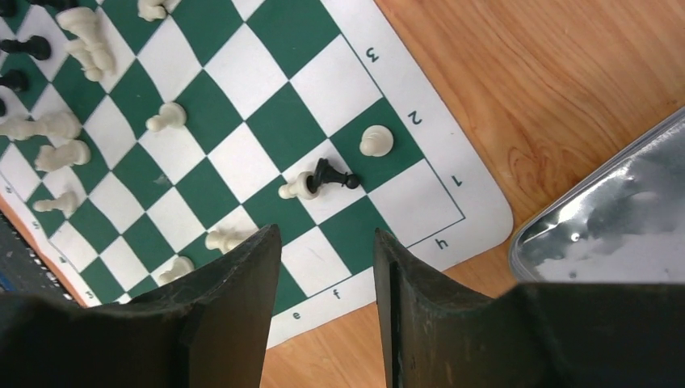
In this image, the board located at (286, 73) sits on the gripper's left.
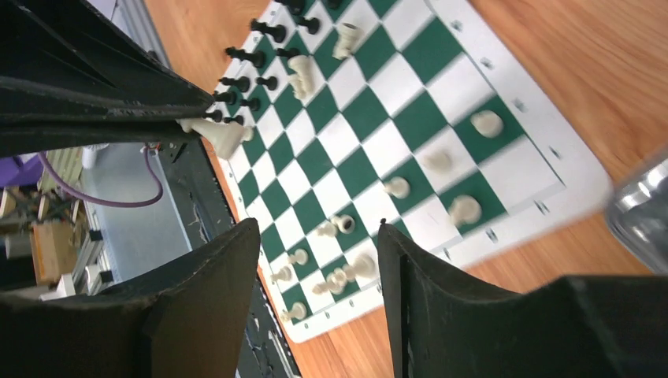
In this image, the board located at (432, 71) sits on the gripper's right.
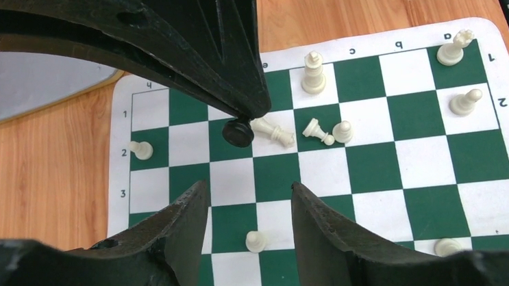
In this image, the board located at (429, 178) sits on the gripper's right.
